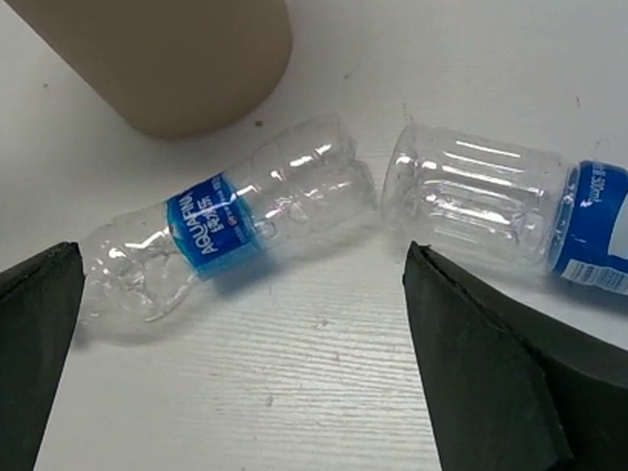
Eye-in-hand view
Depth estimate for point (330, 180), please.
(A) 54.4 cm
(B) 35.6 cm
B
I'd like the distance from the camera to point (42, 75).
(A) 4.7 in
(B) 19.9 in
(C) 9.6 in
B
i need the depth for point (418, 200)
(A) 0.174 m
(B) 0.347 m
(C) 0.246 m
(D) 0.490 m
B
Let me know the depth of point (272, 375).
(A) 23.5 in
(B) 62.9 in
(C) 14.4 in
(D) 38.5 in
C
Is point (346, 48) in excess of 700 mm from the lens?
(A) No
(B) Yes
A
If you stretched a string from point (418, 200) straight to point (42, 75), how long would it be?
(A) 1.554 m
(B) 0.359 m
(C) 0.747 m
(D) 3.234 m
B
